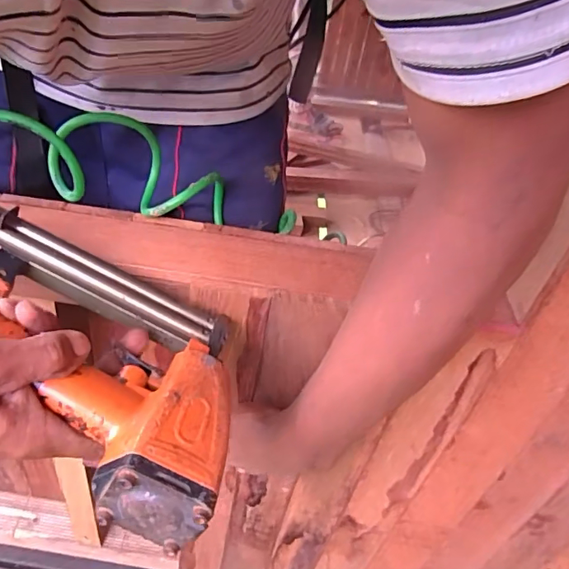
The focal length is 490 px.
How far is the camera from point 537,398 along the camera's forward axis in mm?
447

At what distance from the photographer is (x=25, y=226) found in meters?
0.346

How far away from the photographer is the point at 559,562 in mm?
639

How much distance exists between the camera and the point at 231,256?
42.6 cm

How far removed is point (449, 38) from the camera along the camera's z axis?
18.2cm

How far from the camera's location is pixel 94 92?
0.437 meters

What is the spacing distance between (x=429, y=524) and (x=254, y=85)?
1.732 feet

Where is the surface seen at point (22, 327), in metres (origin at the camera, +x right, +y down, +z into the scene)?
(-0.158, 0.026, 0.281)

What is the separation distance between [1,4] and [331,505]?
575mm

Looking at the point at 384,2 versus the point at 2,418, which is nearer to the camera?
the point at 384,2

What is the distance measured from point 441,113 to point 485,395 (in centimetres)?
30.5

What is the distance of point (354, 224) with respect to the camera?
1815mm

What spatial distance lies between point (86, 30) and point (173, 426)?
0.741 feet

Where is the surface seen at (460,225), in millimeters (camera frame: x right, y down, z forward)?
(83, -29, 246)

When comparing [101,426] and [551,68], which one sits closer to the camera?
[551,68]

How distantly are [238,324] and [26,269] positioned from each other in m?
0.169

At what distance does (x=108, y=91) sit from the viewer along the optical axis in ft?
1.445

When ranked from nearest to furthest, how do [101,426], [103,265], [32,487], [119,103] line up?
[101,426] → [103,265] → [119,103] → [32,487]

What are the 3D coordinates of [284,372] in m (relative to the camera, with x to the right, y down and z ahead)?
(-0.003, 0.079, 0.445)

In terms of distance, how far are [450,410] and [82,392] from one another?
0.333 meters

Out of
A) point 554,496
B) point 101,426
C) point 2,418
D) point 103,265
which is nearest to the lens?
point 2,418

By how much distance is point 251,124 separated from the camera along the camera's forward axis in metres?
0.487
